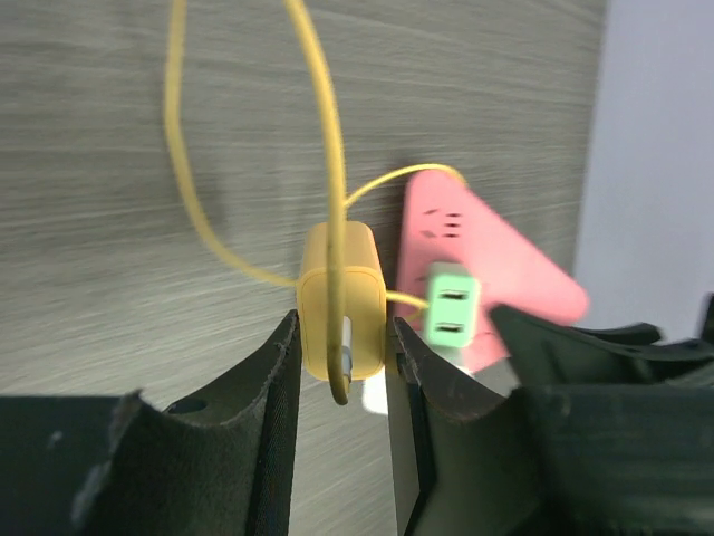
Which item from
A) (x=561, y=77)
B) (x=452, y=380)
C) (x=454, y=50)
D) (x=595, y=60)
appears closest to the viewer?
(x=452, y=380)

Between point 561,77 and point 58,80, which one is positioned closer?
point 58,80

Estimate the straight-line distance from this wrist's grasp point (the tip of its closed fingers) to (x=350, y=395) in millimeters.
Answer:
167

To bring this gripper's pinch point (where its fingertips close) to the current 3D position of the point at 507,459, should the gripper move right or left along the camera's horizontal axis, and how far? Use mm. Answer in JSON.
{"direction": "right", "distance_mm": 18}

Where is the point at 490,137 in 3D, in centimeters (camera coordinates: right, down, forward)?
(10.4, -10.4, 34.3)

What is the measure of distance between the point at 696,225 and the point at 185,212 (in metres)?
0.491

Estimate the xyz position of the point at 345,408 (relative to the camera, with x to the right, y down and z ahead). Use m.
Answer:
(-0.009, 0.094, 0.300)

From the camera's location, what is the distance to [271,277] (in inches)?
9.55

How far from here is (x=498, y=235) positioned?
0.879 feet

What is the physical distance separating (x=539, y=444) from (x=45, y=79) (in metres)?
0.202

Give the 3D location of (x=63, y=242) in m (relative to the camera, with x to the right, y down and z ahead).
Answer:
(-0.120, -0.011, 0.177)

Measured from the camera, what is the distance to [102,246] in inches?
7.33

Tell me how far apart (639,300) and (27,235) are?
55.7 centimetres

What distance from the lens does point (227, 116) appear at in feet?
0.685

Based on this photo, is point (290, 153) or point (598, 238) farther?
point (598, 238)

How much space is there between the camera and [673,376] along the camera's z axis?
0.813ft

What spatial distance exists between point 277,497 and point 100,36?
18.2cm

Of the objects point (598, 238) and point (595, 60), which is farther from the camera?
point (598, 238)

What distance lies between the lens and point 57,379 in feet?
0.607

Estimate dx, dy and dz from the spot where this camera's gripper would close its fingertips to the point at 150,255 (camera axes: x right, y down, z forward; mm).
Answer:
(-92, -25, 50)

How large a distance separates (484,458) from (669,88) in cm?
53.7

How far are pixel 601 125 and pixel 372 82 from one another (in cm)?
32.1

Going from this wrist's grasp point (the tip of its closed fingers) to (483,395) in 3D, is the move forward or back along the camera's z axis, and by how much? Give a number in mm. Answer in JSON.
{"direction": "back", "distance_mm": 68}

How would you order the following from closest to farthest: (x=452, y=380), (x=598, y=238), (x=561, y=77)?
(x=452, y=380)
(x=561, y=77)
(x=598, y=238)

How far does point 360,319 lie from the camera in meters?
0.134

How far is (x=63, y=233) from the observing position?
6.93 inches

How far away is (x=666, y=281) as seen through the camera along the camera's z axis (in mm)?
472
